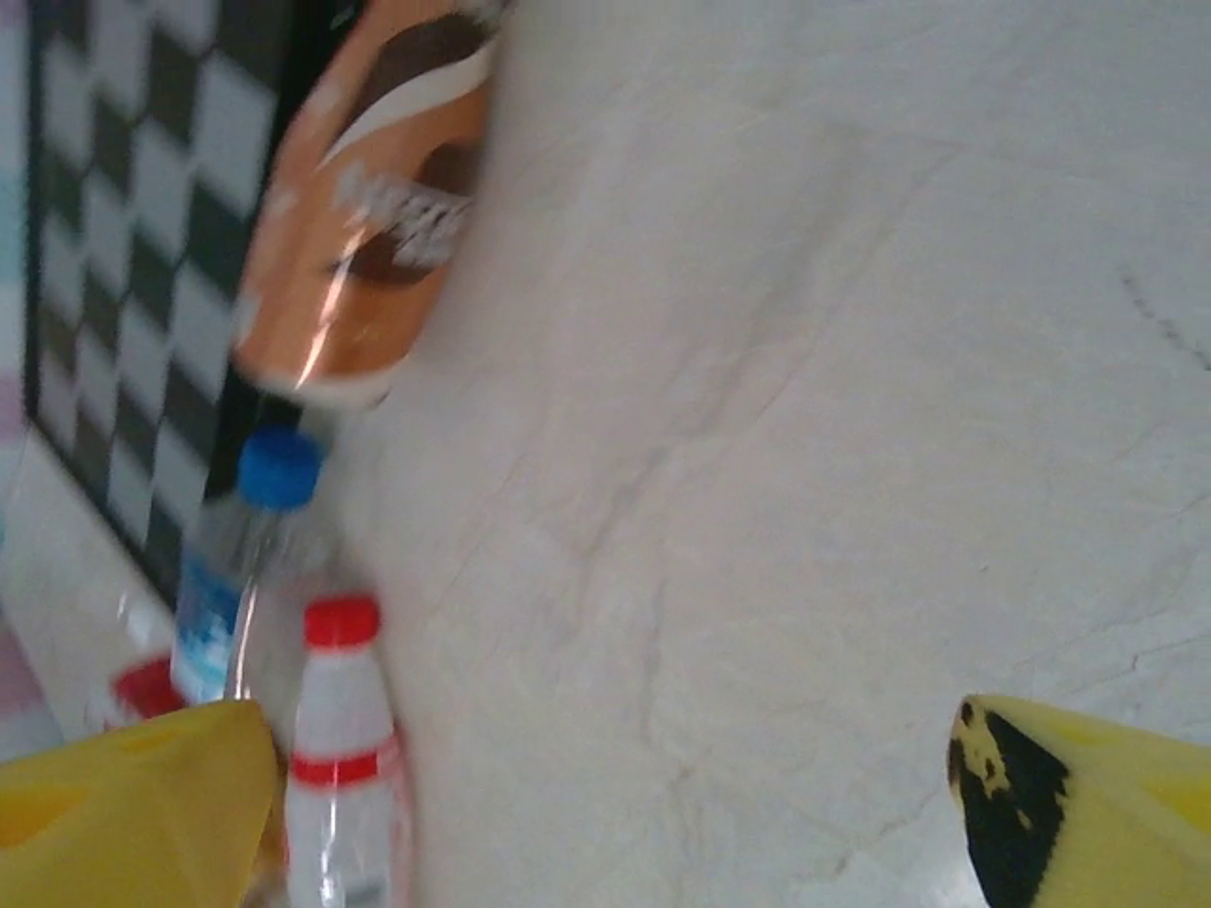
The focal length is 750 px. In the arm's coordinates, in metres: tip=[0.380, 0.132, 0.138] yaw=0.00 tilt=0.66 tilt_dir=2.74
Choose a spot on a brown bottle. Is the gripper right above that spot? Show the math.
Brown bottle: at (369, 227)
Spot straight below the gripper: (889, 504)
Gap right in the picture ≈ -0.135 m
Gap up in the picture ≈ 0.074 m
Picture right, in the arm's axes = (cos(yaw), sin(yaw)) = (cos(0.00), sin(0.00)) = (1.000, 0.000)
Picture up, in the arm's axes = (-sin(yaw), cos(yaw)) = (0.000, 1.000)
Move = gap right · picture right + gap up · picture up = -0.135 · (1.000, 0.000) + 0.074 · (0.000, 1.000) = (-0.135, 0.074) m
Goal = tip + move = (0.380, 0.132) + (-0.135, 0.074) = (0.245, 0.206) m
Distance to move = √((-0.135)² + 0.074²) = 0.154 m
Lined up (within 0.02 m)? 0.154 ≥ 0.02, so no
